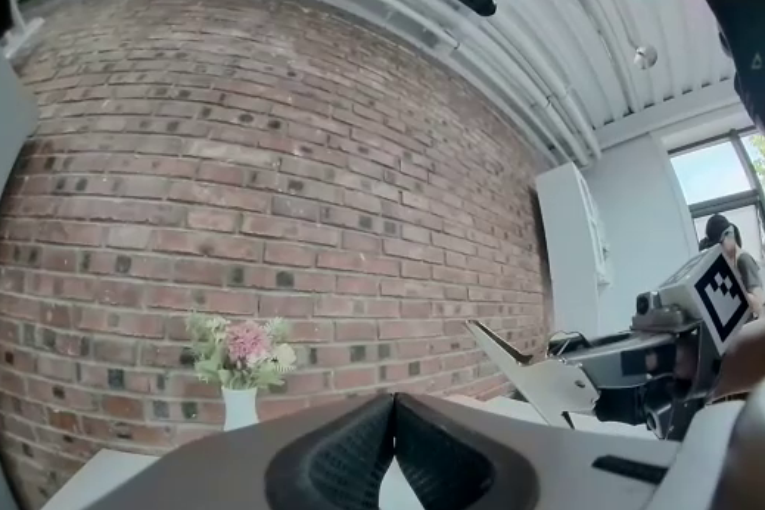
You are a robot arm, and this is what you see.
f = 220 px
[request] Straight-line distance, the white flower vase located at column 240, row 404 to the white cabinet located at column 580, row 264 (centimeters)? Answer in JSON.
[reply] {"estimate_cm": 152.5}
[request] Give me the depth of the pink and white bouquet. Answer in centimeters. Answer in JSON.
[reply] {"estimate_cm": 29.6}
